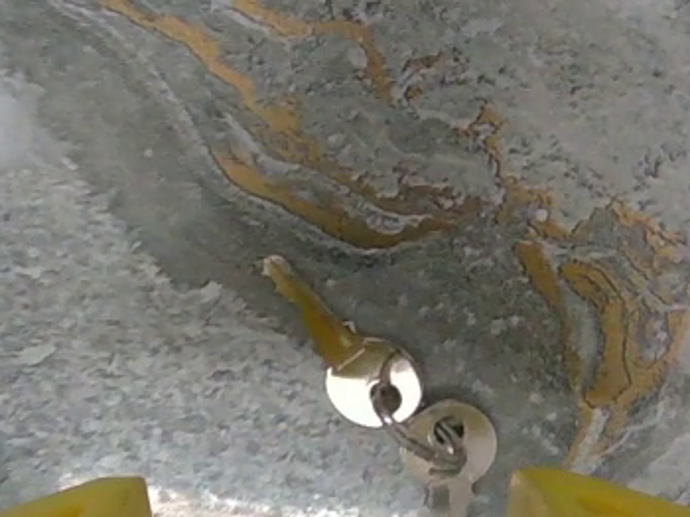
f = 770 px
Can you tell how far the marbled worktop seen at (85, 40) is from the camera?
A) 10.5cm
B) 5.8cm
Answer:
A)
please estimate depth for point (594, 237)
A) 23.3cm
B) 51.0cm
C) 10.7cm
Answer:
C)
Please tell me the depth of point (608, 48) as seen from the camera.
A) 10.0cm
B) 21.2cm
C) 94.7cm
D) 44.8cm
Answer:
A)
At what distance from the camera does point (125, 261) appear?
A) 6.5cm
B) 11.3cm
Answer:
B)
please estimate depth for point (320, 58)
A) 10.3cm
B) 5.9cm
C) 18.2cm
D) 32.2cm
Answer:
A)
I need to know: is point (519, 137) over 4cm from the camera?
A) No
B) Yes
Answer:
B)
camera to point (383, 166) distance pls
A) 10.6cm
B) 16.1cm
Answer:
A)
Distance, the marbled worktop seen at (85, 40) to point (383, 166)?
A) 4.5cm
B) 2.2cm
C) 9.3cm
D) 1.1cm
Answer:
A)
